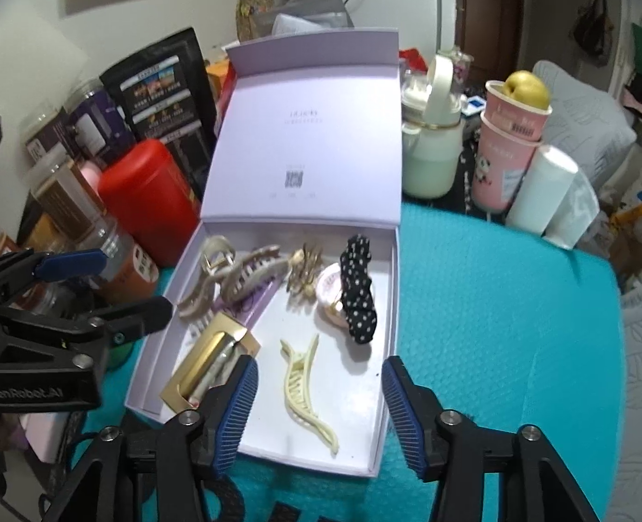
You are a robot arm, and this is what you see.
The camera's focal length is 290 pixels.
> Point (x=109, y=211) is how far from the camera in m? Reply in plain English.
The estimated depth of point (x=109, y=211) from the camera is 0.262 m.
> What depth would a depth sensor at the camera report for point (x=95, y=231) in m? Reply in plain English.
From the viewpoint of this photo, point (x=95, y=231) is 0.240 m away.
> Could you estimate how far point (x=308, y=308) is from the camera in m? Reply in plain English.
Point (x=308, y=308) appears at a camera distance of 0.292 m.
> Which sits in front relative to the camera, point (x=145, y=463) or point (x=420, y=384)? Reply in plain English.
Out of point (x=145, y=463) and point (x=420, y=384), closest to the camera is point (x=145, y=463).
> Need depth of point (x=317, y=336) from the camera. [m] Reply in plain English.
The range from the camera to point (x=317, y=336) is 0.268 m.
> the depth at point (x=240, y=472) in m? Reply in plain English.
Relative to the camera, point (x=240, y=472) sits at a depth of 0.199 m.
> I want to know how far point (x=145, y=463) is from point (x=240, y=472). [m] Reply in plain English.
The straight-line distance between point (x=145, y=463) and point (x=240, y=472) is 0.193 m.
